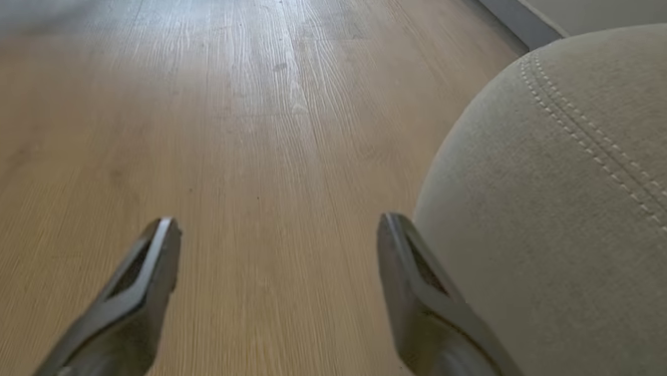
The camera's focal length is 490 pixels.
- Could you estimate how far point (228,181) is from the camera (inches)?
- Somewhere near 26.8 in.
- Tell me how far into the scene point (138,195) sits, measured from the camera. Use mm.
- 646 mm, roughly.
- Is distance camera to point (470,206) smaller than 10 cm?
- No
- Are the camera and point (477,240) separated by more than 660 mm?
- No
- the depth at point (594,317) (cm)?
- Approximately 19.6 cm.
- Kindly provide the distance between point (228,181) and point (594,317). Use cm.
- Just about 54.4 cm.
